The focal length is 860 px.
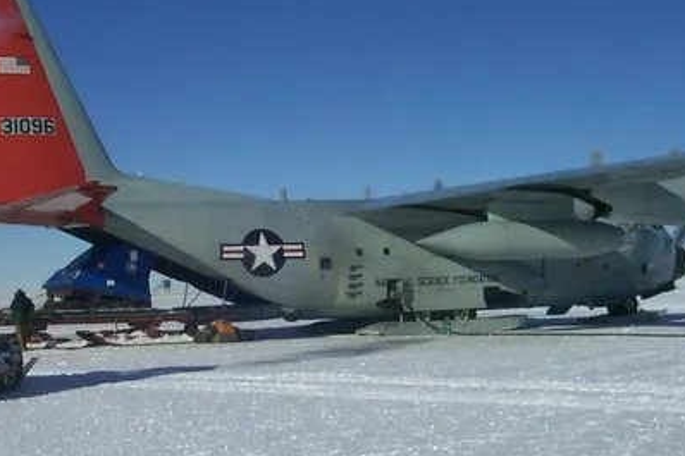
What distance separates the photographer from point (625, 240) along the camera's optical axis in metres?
21.7

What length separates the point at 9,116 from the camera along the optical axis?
1743 centimetres

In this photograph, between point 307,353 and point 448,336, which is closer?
point 307,353

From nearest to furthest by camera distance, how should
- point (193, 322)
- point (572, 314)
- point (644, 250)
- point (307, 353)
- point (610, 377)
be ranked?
point (610, 377) < point (307, 353) < point (193, 322) < point (644, 250) < point (572, 314)

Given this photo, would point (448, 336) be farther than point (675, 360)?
Yes

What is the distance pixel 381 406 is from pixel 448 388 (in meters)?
1.76

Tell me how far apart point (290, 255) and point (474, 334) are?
460 centimetres

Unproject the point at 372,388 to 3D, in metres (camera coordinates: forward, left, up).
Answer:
(11.50, -0.40, -2.15)

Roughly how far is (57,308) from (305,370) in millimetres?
7827

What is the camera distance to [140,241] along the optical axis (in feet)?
60.5

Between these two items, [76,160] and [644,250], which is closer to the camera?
[76,160]

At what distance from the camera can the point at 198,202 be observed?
19320 millimetres

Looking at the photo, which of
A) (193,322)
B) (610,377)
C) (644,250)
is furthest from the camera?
(644,250)

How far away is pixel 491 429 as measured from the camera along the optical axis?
8.44 meters

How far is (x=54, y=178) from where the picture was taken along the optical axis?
1779cm

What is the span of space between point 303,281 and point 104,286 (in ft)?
14.9

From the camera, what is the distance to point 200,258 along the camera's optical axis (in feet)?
61.9

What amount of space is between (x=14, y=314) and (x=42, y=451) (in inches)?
476

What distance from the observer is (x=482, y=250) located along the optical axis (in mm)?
19218

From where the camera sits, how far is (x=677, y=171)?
17.7 metres

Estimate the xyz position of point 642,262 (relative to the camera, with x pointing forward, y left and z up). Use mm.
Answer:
(23113, -7793, -922)

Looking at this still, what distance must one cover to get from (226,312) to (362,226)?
384cm

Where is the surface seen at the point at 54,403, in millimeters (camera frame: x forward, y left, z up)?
(10581, 3673, -2237)
